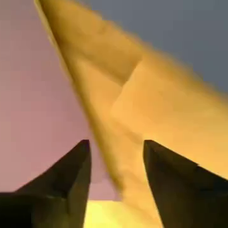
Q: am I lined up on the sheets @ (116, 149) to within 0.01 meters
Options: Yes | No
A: No
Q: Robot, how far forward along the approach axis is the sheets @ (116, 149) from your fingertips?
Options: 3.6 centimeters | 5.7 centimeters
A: 3.6 centimeters
